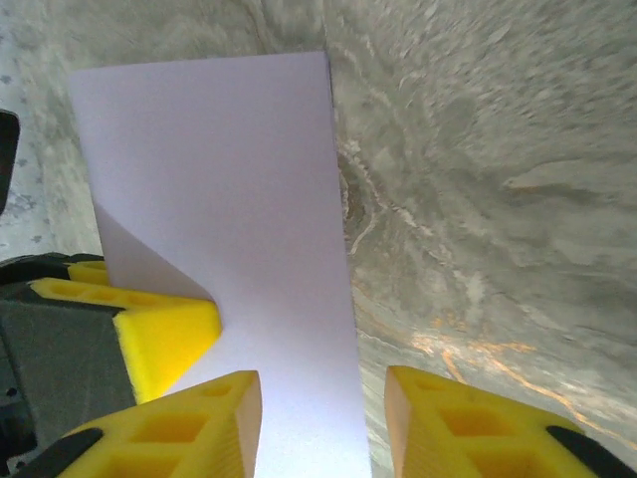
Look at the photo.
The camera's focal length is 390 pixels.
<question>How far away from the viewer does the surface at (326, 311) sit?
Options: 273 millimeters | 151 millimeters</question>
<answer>151 millimeters</answer>
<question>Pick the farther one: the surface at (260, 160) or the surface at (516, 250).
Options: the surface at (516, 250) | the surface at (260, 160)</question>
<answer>the surface at (260, 160)</answer>
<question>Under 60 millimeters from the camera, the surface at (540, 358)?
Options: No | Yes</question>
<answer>No</answer>
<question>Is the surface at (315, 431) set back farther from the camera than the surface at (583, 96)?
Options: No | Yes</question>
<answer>Yes</answer>
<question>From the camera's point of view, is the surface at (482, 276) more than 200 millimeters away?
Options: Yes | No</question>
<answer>No</answer>
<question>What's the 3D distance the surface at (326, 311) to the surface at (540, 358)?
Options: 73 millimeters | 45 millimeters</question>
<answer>73 millimeters</answer>
